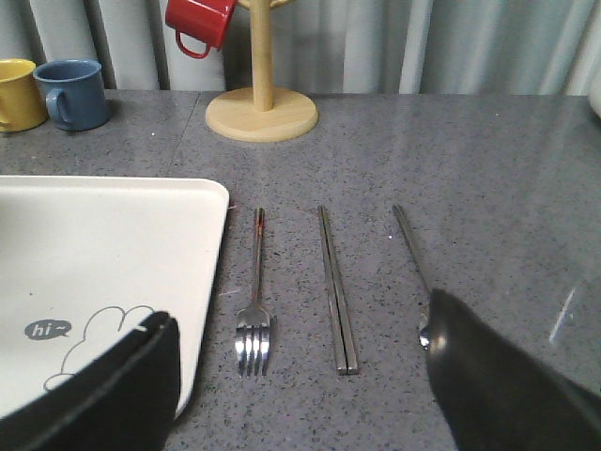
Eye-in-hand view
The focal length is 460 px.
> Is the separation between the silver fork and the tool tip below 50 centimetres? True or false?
True
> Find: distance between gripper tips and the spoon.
Approximately 30.2 centimetres
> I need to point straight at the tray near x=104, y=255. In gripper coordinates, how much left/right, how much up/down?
16.8 centimetres left / 9.9 centimetres down
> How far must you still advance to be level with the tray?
Approximately 25.8 centimetres
